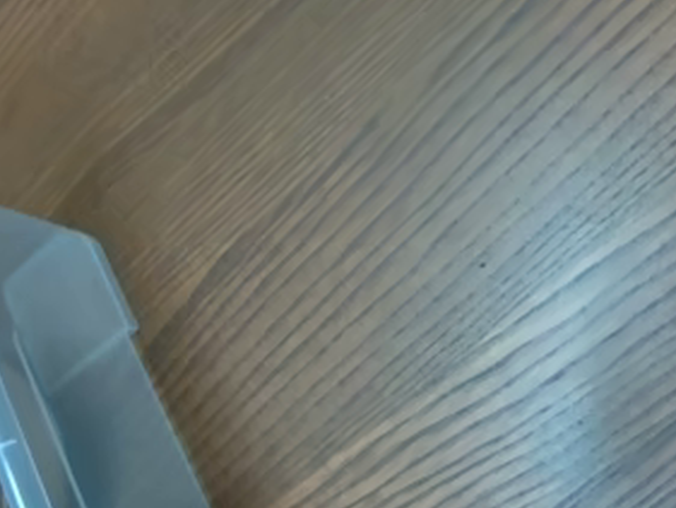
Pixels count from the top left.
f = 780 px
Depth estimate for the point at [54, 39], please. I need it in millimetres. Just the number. 485
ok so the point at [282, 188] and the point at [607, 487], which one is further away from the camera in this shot point at [282, 188]
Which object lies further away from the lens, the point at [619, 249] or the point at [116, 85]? point at [116, 85]
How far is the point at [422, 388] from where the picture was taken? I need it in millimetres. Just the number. 366
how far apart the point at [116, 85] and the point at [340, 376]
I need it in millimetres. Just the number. 222
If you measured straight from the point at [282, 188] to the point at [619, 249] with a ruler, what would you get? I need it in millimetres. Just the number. 169
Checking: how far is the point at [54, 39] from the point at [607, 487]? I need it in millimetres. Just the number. 403
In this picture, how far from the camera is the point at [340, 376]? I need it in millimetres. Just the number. 384
